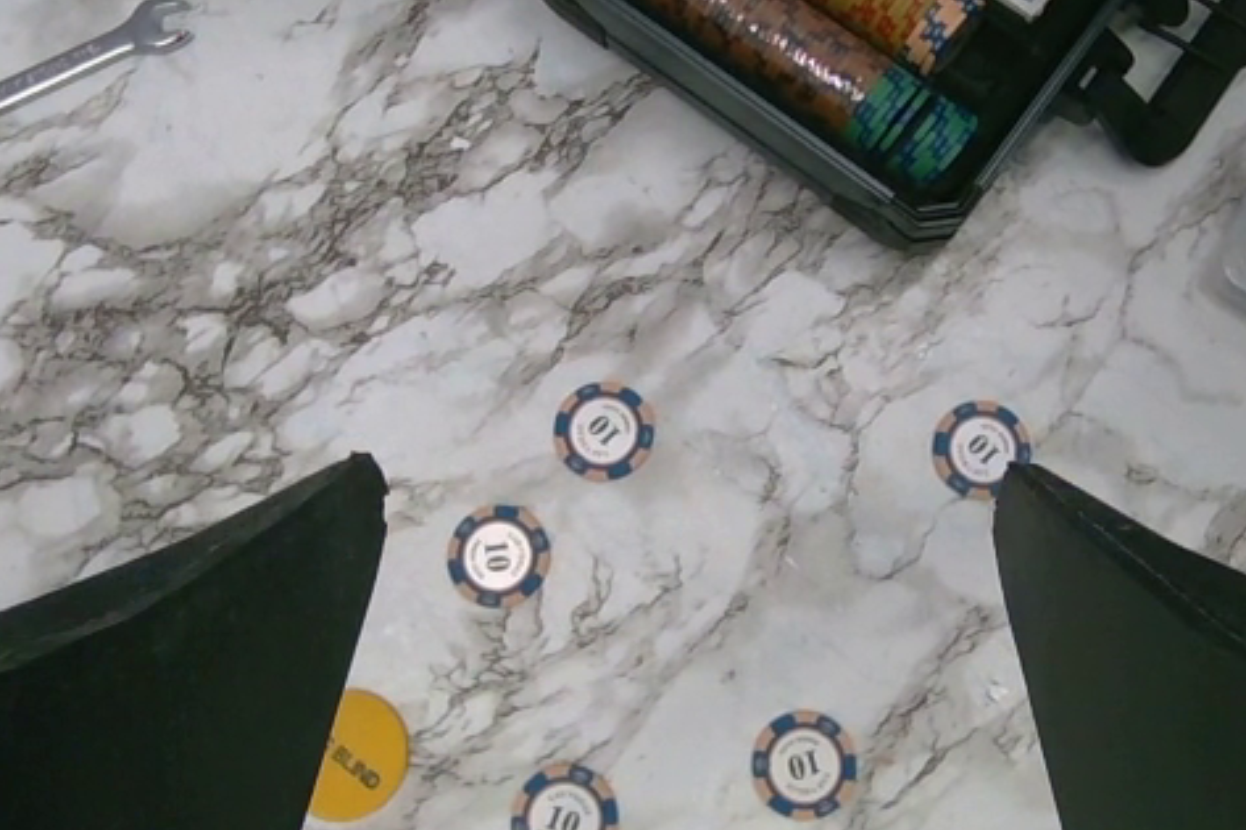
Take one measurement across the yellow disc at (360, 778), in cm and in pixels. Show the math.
True span ≈ 4.5 cm
Opposite edges: (348, 821), (383, 700)
Apparent span = √((383 − 348)² + (821 − 700)²) = 126 px
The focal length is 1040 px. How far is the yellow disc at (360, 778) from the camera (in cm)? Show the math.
Depth = focal length × true span ÷ apparent span = 1040 × 4.5 ÷ 126 = 37.1 cm
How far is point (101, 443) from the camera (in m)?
0.41
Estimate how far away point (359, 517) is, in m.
0.14
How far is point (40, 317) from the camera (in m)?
0.42
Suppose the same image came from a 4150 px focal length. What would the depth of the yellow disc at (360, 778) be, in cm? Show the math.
Depth = focal length × true span ÷ apparent span = 4150 × 4.5 ÷ 126 = 148.2 cm
